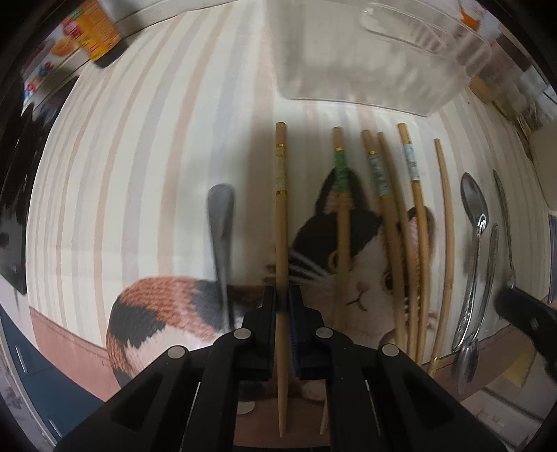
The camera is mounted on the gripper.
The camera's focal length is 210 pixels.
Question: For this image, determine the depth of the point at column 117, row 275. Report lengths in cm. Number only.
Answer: 12.9

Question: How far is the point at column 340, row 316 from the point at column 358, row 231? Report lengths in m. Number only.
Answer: 0.055

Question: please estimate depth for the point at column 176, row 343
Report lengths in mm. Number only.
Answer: 123

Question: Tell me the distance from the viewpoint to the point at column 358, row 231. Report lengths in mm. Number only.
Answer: 128

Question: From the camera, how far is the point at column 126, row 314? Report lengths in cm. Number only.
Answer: 12.5

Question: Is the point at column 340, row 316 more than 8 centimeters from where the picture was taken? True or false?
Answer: true

